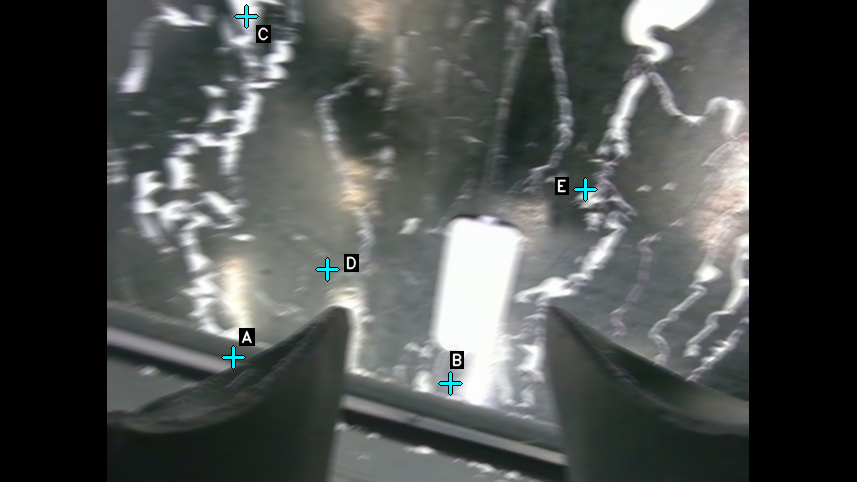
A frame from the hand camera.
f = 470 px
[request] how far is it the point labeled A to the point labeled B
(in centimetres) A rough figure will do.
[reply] 12
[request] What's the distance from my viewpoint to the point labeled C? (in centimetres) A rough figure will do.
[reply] 16
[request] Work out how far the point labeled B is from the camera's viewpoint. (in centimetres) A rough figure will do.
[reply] 23
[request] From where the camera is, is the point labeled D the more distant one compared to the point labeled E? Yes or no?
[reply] Yes.
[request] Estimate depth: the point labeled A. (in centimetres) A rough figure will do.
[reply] 25
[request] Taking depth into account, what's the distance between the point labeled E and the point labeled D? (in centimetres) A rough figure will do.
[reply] 11
